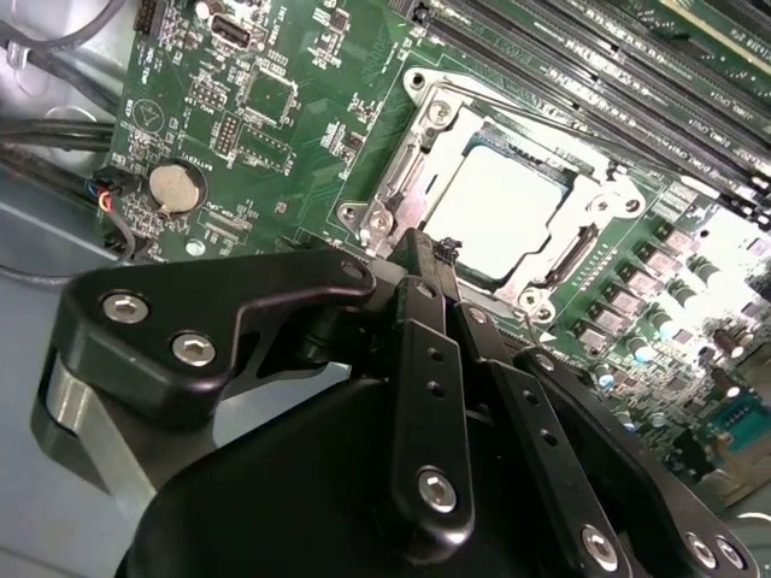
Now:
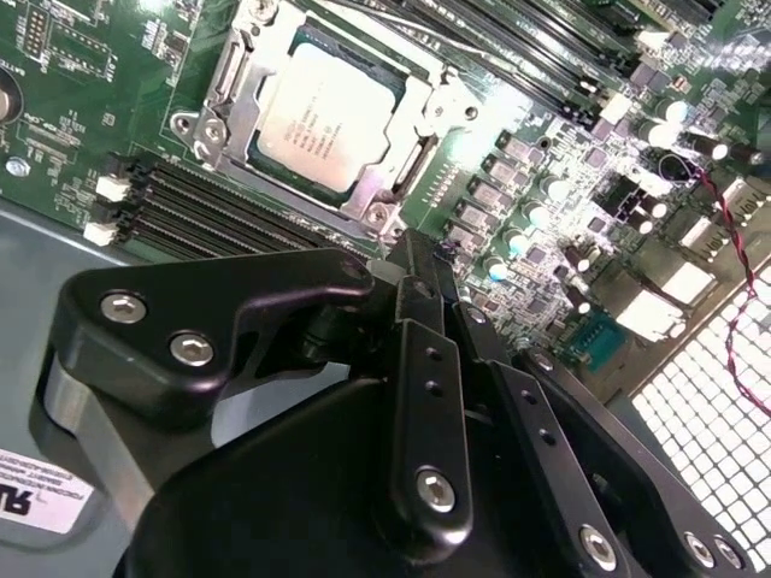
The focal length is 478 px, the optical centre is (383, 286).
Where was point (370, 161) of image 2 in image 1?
[530, 251]
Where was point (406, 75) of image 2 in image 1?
[575, 173]
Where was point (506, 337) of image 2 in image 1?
[640, 411]
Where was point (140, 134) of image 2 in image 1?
[308, 220]
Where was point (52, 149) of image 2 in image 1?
[226, 232]
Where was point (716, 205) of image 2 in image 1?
out of view
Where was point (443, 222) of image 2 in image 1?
[590, 303]
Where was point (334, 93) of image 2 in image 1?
[502, 190]
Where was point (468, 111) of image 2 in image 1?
[629, 203]
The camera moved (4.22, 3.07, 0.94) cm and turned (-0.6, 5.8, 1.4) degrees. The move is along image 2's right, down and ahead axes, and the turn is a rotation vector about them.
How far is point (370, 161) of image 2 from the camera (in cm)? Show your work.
Match in image 1: (530, 251)
Lens distortion: small
Corrected for the turn = (530, 251) rotated by (0.6, -5.8, -1.4) degrees = (478, 244)
Disparity in x = 478 - 370 = 108 px
Pixels from centre = 478 - 383 = 95 px
Depth = (focal length · move right - pixels from centre · move ahead) / disparity = (478 · 4.22 - 95 · 0.94) / 108 = (2017.16 - 89.3) / 108 = 1927.86 / 108 = 17.9 cm
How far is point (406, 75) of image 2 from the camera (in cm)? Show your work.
Match in image 1: (575, 173)
Lens distortion: small
Corrected for the turn = (575, 173) rotated by (0.6, -5.8, -1.4) degrees = (518, 168)
Disparity in x = 518 - 406 = 112 px
Pixels from centre = 518 - 383 = 135 px
Depth = (focal length · move right - pixels from centre · move ahead) / disparity = (478 · 4.22 - 135 · 0.94) / 112 = (2017.16 - 126.9) / 112 = 1890.26 / 112 = 16.9 cm
